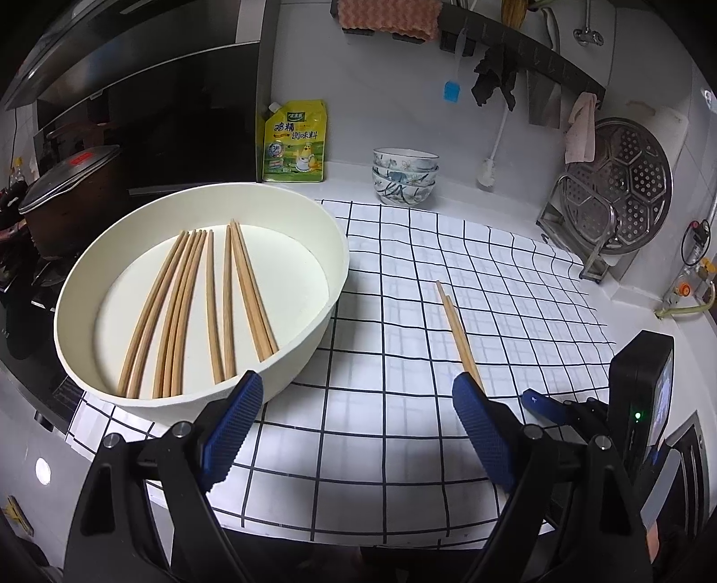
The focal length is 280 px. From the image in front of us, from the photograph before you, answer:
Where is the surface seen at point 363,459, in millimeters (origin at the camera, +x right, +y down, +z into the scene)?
(4, 117, 180)

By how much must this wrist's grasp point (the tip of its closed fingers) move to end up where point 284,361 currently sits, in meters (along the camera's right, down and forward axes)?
(-0.042, 0.000, 0.021)

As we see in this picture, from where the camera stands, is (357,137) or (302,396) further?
(357,137)

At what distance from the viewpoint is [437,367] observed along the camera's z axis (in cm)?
24.9

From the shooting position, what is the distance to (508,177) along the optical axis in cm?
52.7

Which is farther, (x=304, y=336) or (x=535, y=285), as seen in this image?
(x=535, y=285)

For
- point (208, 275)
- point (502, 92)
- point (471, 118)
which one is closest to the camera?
point (208, 275)

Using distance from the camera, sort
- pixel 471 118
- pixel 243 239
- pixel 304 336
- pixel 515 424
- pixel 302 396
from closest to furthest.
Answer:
pixel 515 424
pixel 304 336
pixel 302 396
pixel 243 239
pixel 471 118

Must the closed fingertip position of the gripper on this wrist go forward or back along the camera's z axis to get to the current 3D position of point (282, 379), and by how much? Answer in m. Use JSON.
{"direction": "forward", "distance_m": 0.043}

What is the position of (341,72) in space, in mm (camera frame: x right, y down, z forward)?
(-32, -446, 398)

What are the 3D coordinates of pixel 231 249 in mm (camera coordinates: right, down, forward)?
(-149, -61, 296)

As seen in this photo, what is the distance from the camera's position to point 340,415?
204 mm

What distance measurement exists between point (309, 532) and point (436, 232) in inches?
16.71

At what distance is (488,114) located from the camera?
1.414 feet

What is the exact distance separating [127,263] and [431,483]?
0.399 metres

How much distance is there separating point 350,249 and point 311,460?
0.267m

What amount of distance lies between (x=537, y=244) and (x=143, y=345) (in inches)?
23.03

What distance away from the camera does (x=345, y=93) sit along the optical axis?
43.1cm

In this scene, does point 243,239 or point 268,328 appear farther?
point 243,239

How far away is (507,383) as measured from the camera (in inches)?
9.64

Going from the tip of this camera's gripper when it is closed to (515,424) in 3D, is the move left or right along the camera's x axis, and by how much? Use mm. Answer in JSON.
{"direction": "right", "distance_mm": 53}

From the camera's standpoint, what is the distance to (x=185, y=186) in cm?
47.4

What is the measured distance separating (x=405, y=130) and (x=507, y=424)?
1.855ft

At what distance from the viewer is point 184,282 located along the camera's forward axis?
24.1 centimetres

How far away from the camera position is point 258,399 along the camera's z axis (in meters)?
0.108

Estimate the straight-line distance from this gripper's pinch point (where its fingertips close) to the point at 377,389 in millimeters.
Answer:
104

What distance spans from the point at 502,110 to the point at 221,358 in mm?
649
